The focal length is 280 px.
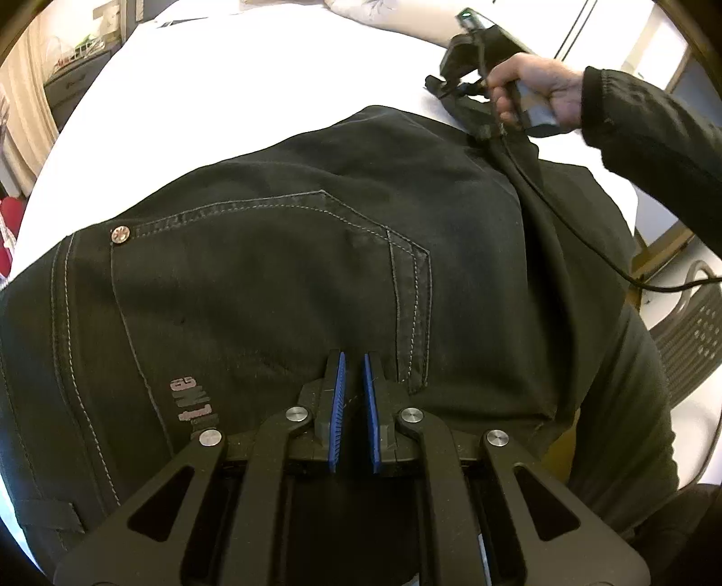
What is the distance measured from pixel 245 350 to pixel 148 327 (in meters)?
0.057

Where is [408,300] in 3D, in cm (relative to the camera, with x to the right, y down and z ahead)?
(2.7, 0.0, 14.0)

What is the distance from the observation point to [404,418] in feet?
0.273

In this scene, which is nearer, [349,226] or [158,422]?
[158,422]

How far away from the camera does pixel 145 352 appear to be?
0.109 meters

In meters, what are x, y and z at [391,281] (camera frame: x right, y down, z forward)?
(0.018, -0.009, 0.140)

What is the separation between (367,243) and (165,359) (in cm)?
12.1

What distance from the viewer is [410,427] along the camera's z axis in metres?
0.079

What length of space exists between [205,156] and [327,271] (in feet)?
0.478

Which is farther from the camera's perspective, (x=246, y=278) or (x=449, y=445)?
(x=246, y=278)

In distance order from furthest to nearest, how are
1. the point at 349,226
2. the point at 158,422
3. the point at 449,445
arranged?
the point at 349,226 → the point at 158,422 → the point at 449,445

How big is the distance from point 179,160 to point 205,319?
144 mm

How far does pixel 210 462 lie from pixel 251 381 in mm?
57

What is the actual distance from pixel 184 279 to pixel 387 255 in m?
0.106

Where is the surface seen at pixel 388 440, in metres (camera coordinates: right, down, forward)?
(0.010, 0.043, 0.076)

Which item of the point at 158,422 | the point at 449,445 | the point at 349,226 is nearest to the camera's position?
the point at 449,445

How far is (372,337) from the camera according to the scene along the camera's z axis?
0.134 meters

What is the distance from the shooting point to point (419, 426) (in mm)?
79

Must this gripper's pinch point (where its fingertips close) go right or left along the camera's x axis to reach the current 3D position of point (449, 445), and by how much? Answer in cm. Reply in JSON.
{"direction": "right", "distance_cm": 2.7}

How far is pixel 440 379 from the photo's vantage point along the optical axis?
14.2 cm

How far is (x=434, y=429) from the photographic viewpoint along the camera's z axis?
7.7 centimetres

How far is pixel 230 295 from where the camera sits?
0.408ft

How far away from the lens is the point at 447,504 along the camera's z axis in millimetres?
47

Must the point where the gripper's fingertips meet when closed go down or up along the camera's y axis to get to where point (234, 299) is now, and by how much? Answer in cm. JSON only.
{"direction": "up", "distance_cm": 3.5}

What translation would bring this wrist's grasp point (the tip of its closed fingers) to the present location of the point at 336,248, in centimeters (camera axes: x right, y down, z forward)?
(-1.0, -6.2, 1.3)

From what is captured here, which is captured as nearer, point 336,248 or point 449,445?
point 449,445

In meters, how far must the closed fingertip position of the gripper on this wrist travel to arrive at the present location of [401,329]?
0.032
